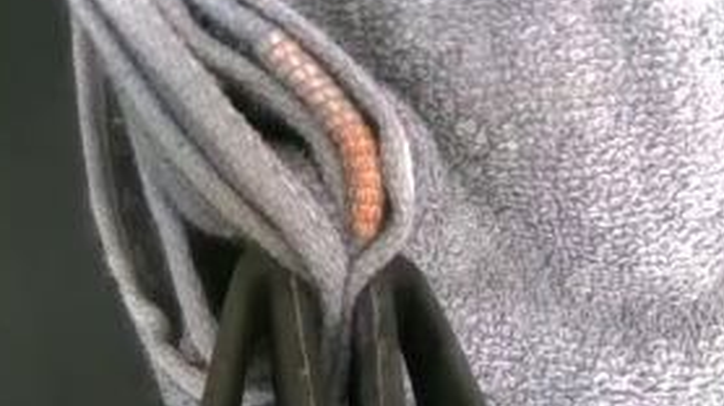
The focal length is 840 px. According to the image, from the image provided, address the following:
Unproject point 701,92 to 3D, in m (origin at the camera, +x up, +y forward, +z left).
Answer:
(0.017, 0.142, -0.052)

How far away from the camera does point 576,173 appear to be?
13.7 centimetres

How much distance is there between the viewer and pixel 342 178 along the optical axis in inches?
4.34

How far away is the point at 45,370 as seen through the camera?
269mm

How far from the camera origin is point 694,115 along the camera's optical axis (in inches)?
5.57

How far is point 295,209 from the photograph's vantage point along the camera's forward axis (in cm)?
10.5

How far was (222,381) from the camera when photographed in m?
0.092

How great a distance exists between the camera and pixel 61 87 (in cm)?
26.4

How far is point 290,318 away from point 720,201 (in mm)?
77

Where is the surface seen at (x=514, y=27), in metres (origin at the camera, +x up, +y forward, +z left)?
(0.027, 0.138, -0.023)

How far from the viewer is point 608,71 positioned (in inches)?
5.47

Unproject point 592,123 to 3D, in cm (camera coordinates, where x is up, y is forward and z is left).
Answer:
(1.2, 13.8, -3.5)

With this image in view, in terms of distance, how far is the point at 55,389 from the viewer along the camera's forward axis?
27.1 centimetres

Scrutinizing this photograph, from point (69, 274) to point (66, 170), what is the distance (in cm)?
3.5
